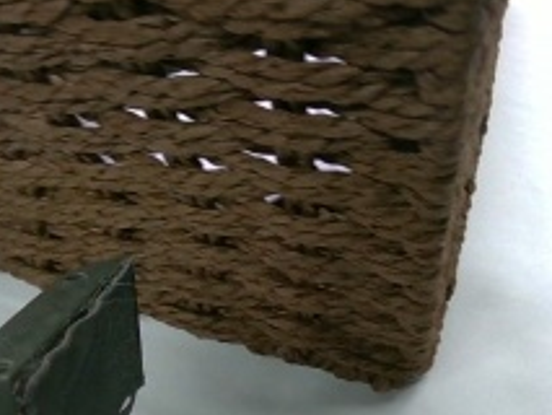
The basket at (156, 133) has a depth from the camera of 11.3 cm.
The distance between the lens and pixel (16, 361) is 6.5 cm.
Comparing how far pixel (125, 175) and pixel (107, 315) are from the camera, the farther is pixel (125, 175).
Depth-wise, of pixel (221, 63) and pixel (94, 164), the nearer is pixel (221, 63).
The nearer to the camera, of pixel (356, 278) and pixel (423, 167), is pixel (423, 167).
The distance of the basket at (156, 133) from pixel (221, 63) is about 2.4 cm.
